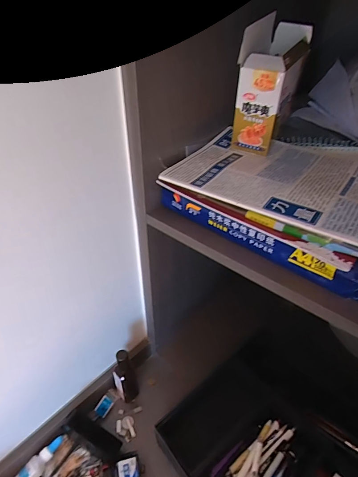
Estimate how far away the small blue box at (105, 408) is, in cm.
61.8
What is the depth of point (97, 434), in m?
0.55
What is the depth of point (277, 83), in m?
0.46
